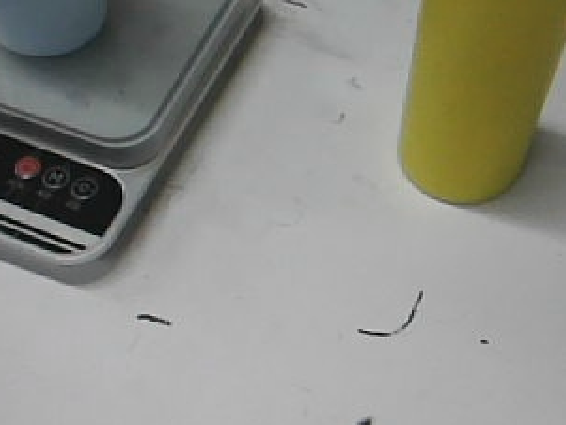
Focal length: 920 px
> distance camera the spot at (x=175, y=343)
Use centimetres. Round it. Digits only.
41
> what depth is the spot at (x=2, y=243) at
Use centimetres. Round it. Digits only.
42
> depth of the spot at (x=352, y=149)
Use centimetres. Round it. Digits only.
47
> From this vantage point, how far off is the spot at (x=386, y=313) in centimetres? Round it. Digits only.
42
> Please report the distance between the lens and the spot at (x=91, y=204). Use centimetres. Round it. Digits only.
43
